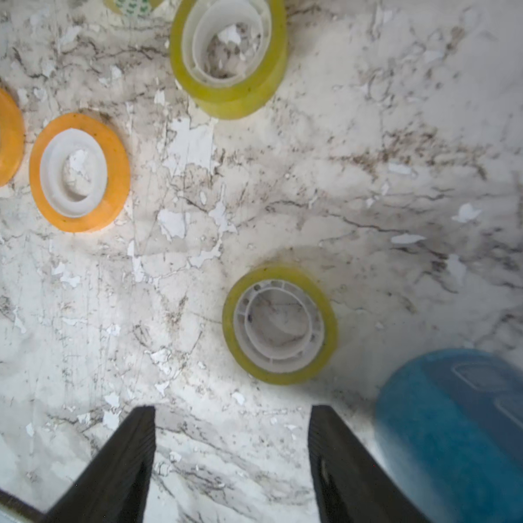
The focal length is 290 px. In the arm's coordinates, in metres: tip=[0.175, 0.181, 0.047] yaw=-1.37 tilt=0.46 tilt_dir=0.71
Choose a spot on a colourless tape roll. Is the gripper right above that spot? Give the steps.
Colourless tape roll: pixel (277, 318)
Where the gripper would land: (247, 367)
Error right in the picture ~ 0.014 m
Error up in the picture ~ 0.024 m
Picture right, in the arm's axes = (cos(yaw), sin(yaw)) = (cos(-1.37), sin(-1.37)) = (0.199, -0.980)
Picture up, in the arm's axes = (-sin(yaw), cos(yaw)) = (0.980, 0.199)
Move = error right * picture right + error up * picture up = 0.014 * (0.199, -0.980) + 0.024 * (0.980, 0.199) = (0.026, -0.009) m
Target = tip + move = (0.175, 0.181) + (0.026, -0.009) = (0.201, 0.172) m
Distance to move = sqrt(0.026**2 + (-0.009)**2) = 0.028 m
Lined up (within 0.02 m)? 0.028 >= 0.02, so no
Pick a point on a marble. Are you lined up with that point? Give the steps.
Marble: pixel (431, 171)
Where the gripper would land: (247, 367)
Error right in the picture ~ 0.072 m
Error up in the picture ~ 0.082 m
Picture right, in the arm's axes = (cos(yaw), sin(yaw)) = (cos(-1.37), sin(-1.37)) = (0.199, -0.980)
Picture up, in the arm's axes = (-sin(yaw), cos(yaw)) = (0.980, 0.199)
Move = error right * picture right + error up * picture up = 0.072 * (0.199, -0.980) + 0.082 * (0.980, 0.199) = (0.095, -0.054) m
Target = tip + move = (0.175, 0.181) + (0.095, -0.054) = (0.270, 0.127) m
Distance to move = sqrt(0.095**2 + (-0.054)**2) = 0.109 m
Lined up (within 0.02 m)? 0.109 >= 0.02, so no
